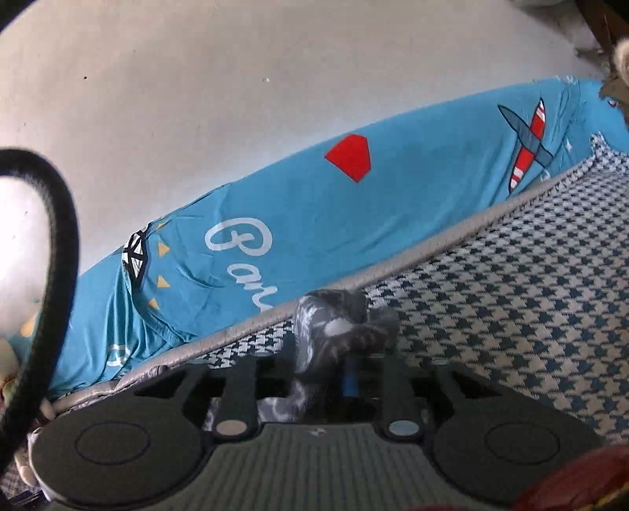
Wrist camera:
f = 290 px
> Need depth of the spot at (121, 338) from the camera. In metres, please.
About 0.379m.
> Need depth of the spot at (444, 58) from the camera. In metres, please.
About 0.361m.
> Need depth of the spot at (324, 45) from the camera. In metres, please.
About 0.339m.
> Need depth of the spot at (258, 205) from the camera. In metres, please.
About 0.356m.
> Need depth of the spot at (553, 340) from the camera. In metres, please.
About 0.190m.
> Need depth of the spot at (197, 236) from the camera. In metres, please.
About 0.358m.
